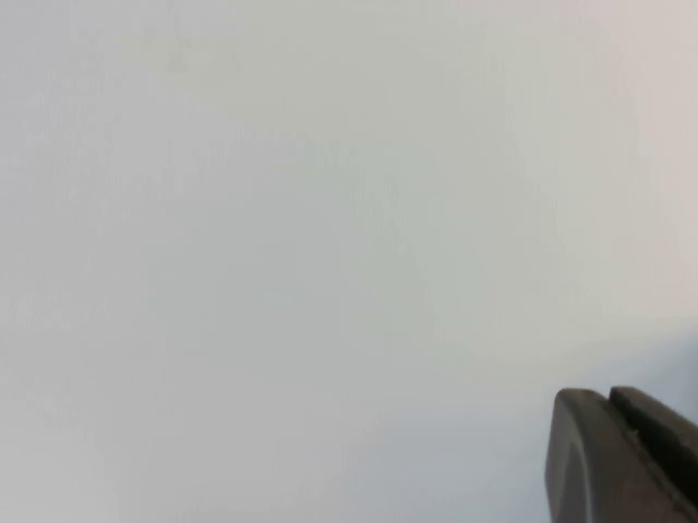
The estimated depth of pixel (x=625, y=457) from the camera is 0.086 m.
The estimated depth of pixel (x=695, y=214) from the camera is 0.297 m.
The estimated depth of pixel (x=575, y=397) from the camera is 0.106 m.
The estimated depth of pixel (x=641, y=425) from the camera is 0.096 m.
The straight-line distance between pixel (x=641, y=425) and pixel (x=625, y=457) is 0.012 m.
